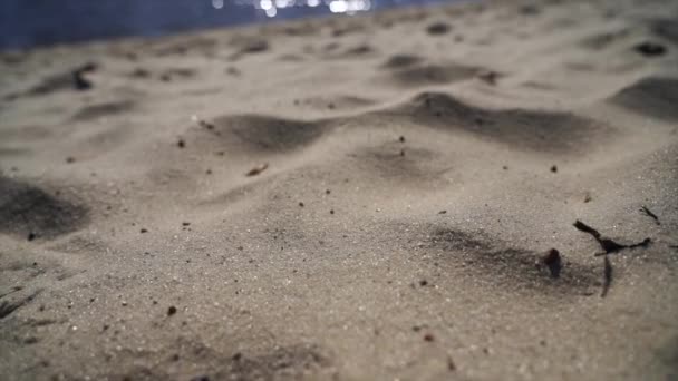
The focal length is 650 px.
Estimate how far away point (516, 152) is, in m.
0.454
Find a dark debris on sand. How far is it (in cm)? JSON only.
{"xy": [609, 242], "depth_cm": 34.6}
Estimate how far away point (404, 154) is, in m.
0.449
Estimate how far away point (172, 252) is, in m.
0.377
